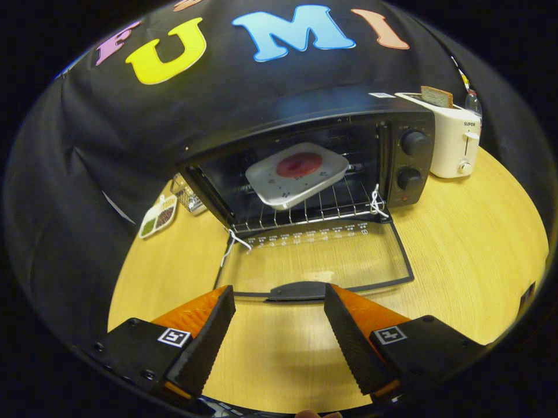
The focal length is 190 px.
Operator: From this vantage point, how far off is the point at column 333, row 307? Report lengths in m.
Robot: 0.115 meters
Operator: If I'm looking through this camera, how far away is the point at column 196, row 93? Report lengths in m.
Robot: 0.467 meters
Operator: Measured from the camera, is the point at column 234, row 240 farther than the point at column 222, row 115?
Robot: no
Operator: Need depth of the point at column 254, row 85 from the camera. Report lengths in m.
Robot: 0.476 meters
Operator: I want to know how far the point at column 244, row 272 is from the point at column 234, row 240. Report lengths in m.
Robot: 0.063 meters
Operator: what is distance between the point at column 333, row 307 and the point at column 196, row 93
Report lengths in m.
Robot: 0.717 meters
Operator: Distance of the point at column 211, row 176 from the lens? Report lengths in m.
Robot: 0.262 meters
Operator: How long would a straight line from the point at column 254, row 85 to the point at column 211, row 176 be? Report lengths in m.
Robot: 0.459 meters
